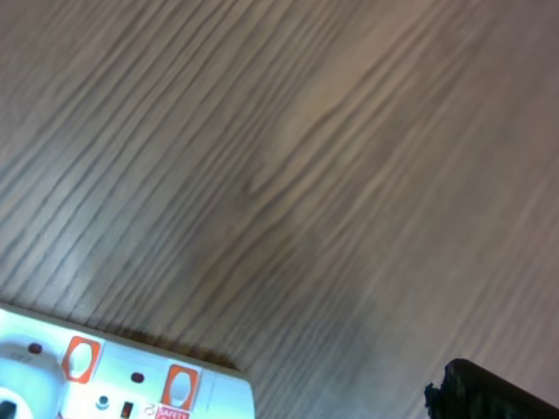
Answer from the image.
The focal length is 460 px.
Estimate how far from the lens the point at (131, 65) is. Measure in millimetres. 262
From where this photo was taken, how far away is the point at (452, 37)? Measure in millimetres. 320
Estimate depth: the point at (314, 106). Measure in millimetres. 291
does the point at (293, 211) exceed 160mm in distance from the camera yes
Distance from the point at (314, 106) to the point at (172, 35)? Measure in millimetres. 97
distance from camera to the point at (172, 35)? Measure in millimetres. 270
